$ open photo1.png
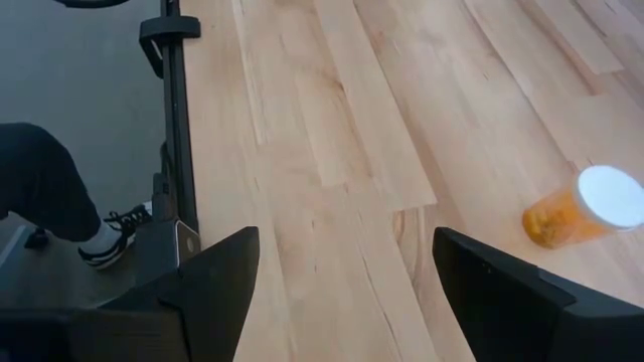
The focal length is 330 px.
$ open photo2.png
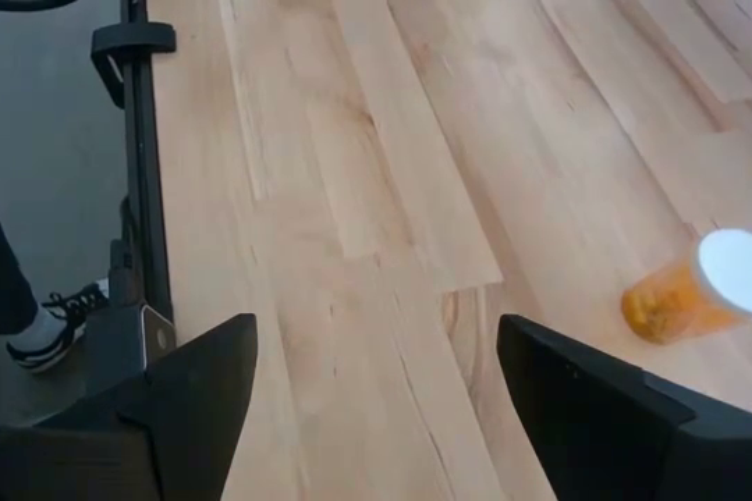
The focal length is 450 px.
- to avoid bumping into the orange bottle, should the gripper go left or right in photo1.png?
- Left
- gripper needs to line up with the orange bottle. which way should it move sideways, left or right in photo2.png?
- Right
